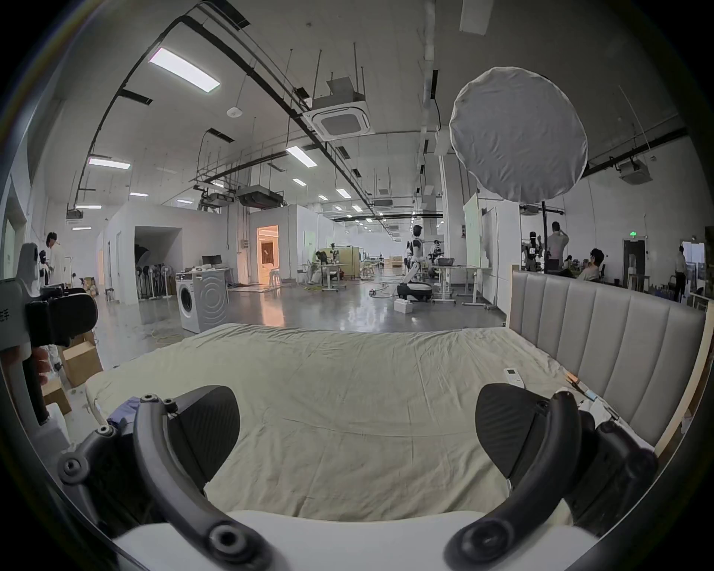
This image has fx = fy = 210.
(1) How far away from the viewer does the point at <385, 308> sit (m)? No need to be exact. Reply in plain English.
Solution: Roughly 3.8 m from the viewpoint.
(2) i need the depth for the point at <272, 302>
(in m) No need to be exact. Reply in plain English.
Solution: Approximately 4.7 m.
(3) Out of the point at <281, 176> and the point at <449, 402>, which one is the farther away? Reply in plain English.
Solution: The point at <281, 176> is deeper.
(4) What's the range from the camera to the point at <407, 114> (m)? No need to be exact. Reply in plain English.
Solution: Depth: 4.8 m.
